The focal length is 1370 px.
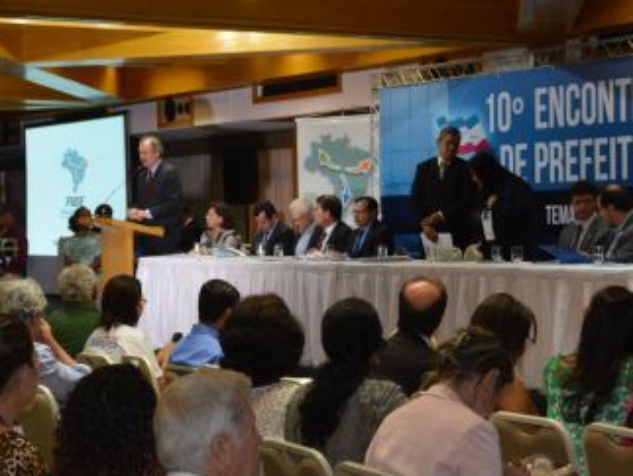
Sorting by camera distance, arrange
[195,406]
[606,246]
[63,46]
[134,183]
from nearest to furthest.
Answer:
[195,406]
[606,246]
[63,46]
[134,183]

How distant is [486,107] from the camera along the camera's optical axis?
11.5m

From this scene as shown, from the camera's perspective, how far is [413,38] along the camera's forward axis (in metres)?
10.7

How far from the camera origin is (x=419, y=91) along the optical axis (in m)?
12.1

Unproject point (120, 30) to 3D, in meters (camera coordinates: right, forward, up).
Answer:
(-1.76, 12.32, 1.87)

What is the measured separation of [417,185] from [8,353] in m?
6.50

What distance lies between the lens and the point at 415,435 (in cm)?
343

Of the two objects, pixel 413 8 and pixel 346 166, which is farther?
pixel 346 166

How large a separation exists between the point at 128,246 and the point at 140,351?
18.7 feet

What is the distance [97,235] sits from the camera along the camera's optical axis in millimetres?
13013

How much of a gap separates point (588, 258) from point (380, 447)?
4883mm

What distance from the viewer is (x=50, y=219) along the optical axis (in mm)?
16676

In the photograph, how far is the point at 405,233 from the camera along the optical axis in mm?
12205

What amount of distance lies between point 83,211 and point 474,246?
4579 millimetres

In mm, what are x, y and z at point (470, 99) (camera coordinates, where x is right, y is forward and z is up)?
(1284, 11614, 1156)

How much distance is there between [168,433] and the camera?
2.57 metres

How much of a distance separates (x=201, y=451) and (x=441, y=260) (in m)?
6.40

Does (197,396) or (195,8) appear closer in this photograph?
(197,396)

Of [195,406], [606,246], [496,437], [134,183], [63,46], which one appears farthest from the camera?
[134,183]

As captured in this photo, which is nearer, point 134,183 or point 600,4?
point 600,4

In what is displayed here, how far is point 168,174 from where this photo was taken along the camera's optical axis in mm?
12203

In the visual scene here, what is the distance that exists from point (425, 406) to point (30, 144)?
46.1ft

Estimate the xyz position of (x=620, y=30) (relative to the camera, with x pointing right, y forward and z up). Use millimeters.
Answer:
(2341, 10845, 1601)
